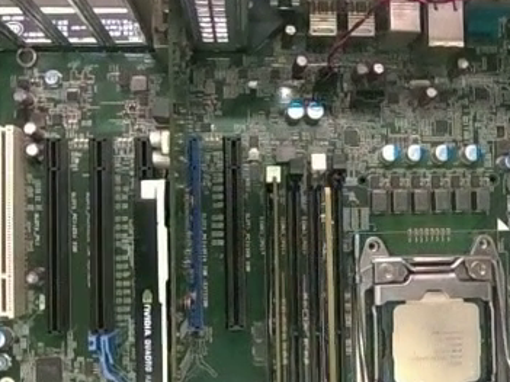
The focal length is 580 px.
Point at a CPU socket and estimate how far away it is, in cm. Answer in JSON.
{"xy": [438, 343], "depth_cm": 27.5}
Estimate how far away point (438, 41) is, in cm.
25.8
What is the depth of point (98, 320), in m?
0.264
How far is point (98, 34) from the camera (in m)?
0.253
